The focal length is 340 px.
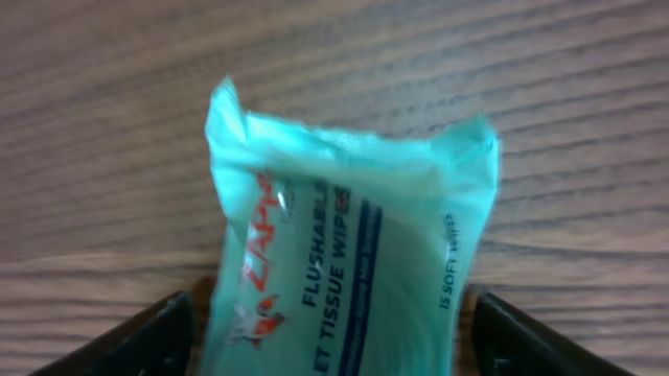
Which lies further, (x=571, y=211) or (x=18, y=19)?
(x=18, y=19)

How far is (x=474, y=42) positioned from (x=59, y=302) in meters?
0.165

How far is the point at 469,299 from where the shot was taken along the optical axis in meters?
0.105

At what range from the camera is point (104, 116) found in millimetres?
119

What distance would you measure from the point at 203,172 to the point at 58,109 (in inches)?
2.35

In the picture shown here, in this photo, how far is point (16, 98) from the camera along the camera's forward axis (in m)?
0.122

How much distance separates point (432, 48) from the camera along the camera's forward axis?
11.0cm

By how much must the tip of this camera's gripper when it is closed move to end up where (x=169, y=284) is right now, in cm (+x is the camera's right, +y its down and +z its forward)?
(-5.4, -0.2, 1.8)

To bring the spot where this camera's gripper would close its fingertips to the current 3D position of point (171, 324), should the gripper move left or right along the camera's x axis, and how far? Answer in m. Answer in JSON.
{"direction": "left", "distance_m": 0.039}

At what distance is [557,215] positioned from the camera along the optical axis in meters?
0.104

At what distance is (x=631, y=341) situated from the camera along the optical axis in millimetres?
100

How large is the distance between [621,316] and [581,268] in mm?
18

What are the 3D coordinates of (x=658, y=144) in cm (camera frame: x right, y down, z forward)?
(10.0, -1.3, 10.3)

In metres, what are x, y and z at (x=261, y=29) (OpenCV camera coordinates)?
(-0.024, -0.054, 0.116)

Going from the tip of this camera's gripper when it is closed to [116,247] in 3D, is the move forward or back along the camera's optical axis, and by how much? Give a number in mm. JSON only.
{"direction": "forward", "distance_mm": 20}

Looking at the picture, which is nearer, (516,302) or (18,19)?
(516,302)

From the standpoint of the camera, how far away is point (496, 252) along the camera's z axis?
0.105 m

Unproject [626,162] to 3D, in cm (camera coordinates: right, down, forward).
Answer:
(9.1, -0.7, 10.3)

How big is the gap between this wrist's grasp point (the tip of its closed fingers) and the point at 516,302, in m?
0.058

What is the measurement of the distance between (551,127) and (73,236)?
163mm

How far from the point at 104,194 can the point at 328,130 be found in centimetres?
8.1

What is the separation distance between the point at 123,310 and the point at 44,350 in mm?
31

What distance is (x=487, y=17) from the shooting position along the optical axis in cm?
11.0

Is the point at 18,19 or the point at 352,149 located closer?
the point at 352,149

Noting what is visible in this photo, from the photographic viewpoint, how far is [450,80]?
10.9cm
